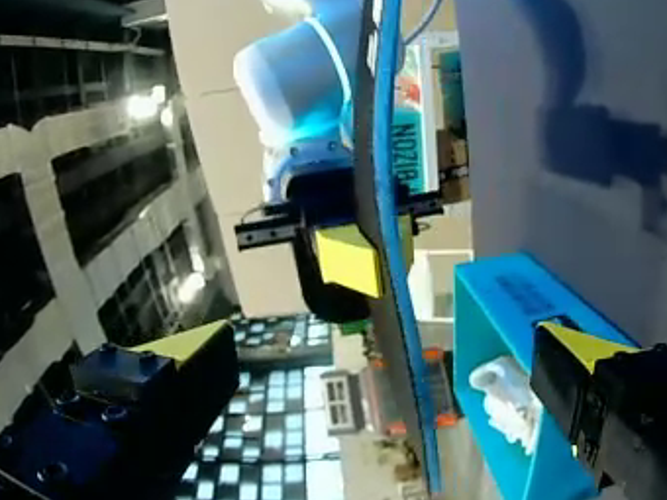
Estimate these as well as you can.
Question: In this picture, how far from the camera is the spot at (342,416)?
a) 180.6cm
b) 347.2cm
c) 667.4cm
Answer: b) 347.2cm

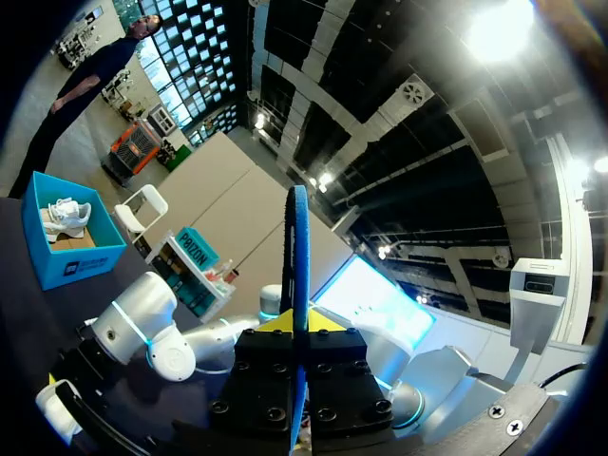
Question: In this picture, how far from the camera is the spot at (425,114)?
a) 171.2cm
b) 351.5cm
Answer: b) 351.5cm

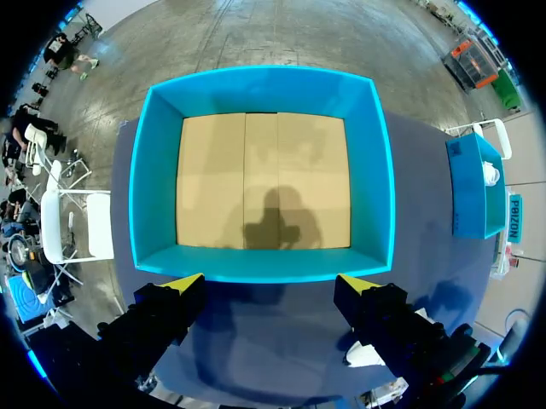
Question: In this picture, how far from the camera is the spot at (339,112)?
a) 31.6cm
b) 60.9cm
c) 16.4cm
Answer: a) 31.6cm

